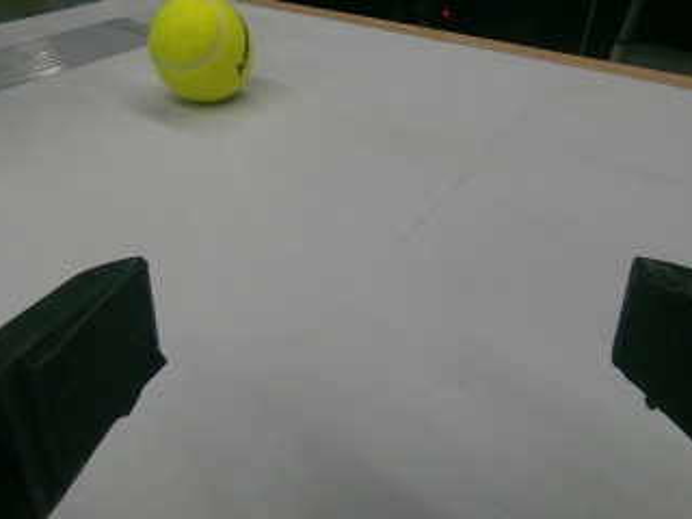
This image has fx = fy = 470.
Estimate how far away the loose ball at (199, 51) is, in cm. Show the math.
True span: about 6.2 cm
Edge pixels: (150, 51), (251, 51)
Span in the image = 251 - 150 = 101 px
Depth = focal length * true span / span in the image = 470 * 6.2 / 101 = 28.9 cm
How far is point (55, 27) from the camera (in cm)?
45.6
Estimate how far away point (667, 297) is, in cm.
7.9
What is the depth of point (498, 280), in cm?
19.1
